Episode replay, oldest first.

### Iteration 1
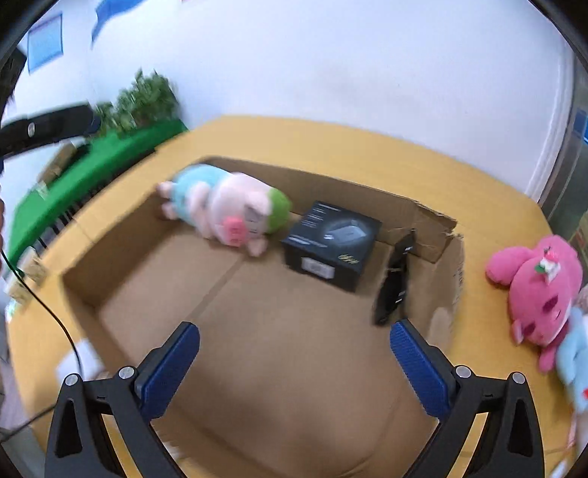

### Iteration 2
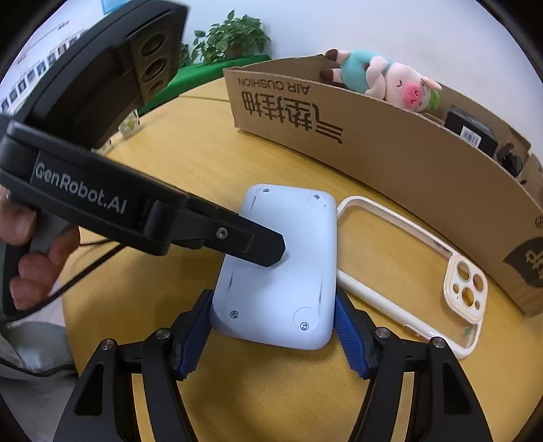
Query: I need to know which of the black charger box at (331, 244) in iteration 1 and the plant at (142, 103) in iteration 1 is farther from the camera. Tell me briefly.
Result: It's the plant.
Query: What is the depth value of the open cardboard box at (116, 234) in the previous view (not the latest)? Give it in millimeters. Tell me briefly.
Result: Estimated at 270 millimeters.
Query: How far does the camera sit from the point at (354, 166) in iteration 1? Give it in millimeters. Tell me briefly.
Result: 503 millimeters from the camera.
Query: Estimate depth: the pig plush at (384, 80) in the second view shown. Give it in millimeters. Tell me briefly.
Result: 227 millimeters.
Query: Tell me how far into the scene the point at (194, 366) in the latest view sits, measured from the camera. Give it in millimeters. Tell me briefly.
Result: Roughly 70 millimeters.
